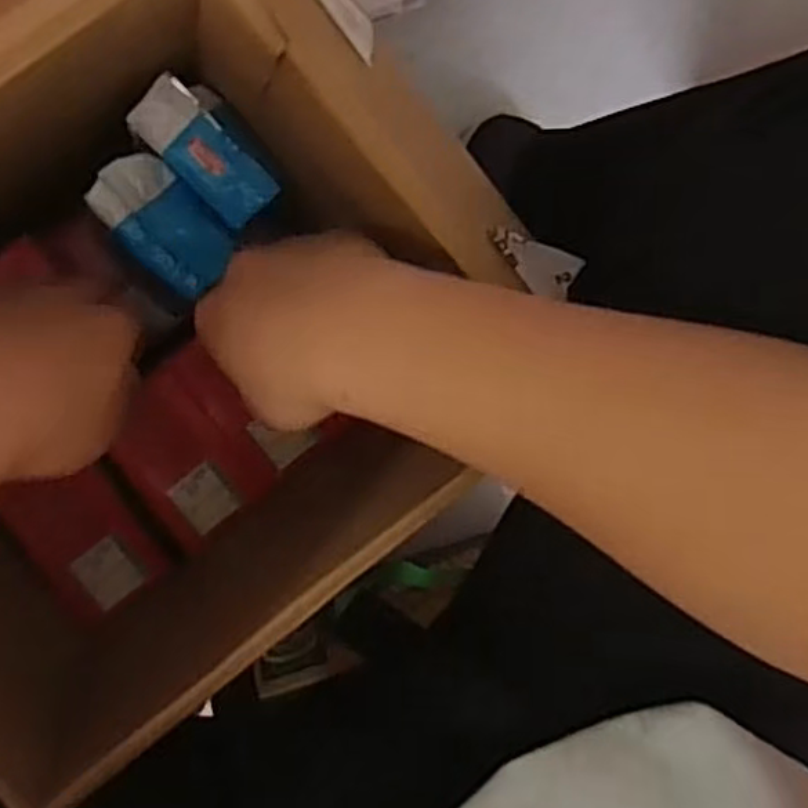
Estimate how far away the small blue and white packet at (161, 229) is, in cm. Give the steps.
Endpoints: (103, 167), (218, 281)
True span ≈ 9.0 cm
Span in pixels = √((218 - 103)² + (281 - 167)²) = 162 px
Focal length ≈ 910 px
Depth = focal length · true span / span in pixels = 910 · 9.0 / 162 = 50.6 cm
